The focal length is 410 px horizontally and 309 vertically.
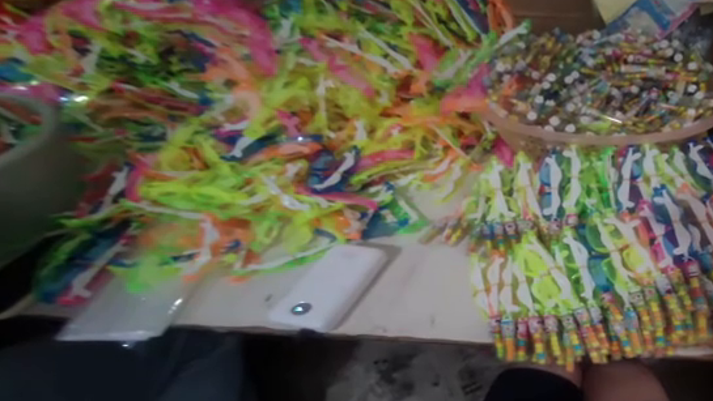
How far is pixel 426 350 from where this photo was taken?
1.008 meters

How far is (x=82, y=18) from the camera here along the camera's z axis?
1.101 m

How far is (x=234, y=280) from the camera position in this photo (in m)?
0.631

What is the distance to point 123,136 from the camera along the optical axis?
102.8 cm

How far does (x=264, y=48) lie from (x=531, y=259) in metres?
0.547

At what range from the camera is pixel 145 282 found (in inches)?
25.59

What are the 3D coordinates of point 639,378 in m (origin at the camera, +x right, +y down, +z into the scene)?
(0.304, 0.268, 0.373)

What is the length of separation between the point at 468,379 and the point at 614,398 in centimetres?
62.0

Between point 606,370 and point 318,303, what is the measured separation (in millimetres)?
351

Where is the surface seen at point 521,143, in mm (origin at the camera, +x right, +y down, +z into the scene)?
(219, -119, 606)

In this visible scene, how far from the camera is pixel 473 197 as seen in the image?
0.605m

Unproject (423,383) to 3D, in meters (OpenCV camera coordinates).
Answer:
(0.109, 0.548, 0.922)

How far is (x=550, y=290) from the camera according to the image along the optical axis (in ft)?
1.283

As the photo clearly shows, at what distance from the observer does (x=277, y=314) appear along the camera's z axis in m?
0.522

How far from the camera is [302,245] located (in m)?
0.657
